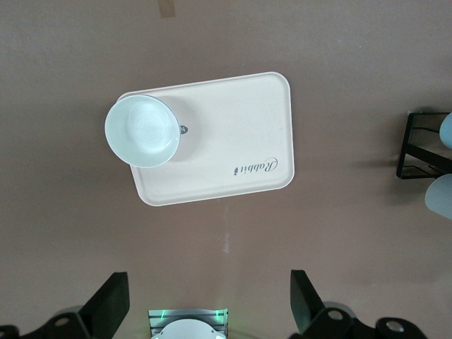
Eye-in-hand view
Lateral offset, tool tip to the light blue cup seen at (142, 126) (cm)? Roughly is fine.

Left by 14 cm.

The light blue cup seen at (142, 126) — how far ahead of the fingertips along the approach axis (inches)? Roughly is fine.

Approximately 13 in.

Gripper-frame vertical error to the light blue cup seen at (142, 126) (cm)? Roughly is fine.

Up by 11 cm.

